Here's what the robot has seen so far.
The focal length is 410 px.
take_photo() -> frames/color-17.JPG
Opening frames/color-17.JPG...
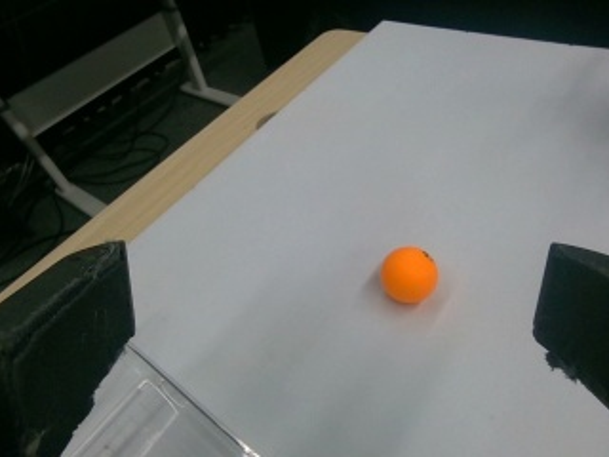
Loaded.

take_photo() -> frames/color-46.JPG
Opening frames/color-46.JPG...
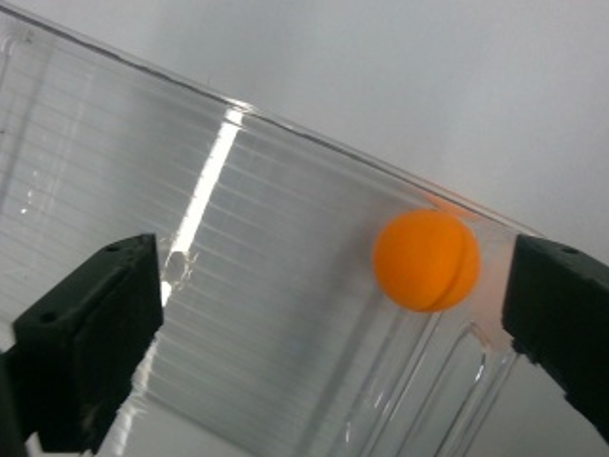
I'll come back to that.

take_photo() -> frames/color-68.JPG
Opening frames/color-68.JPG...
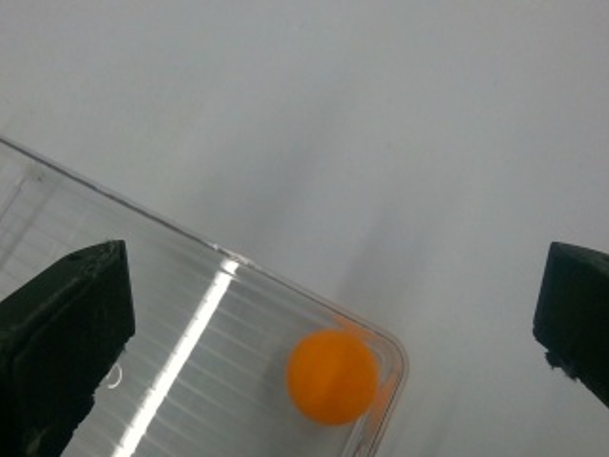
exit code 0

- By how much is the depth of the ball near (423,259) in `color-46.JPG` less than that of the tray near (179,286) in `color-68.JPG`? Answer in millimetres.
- 84 mm.
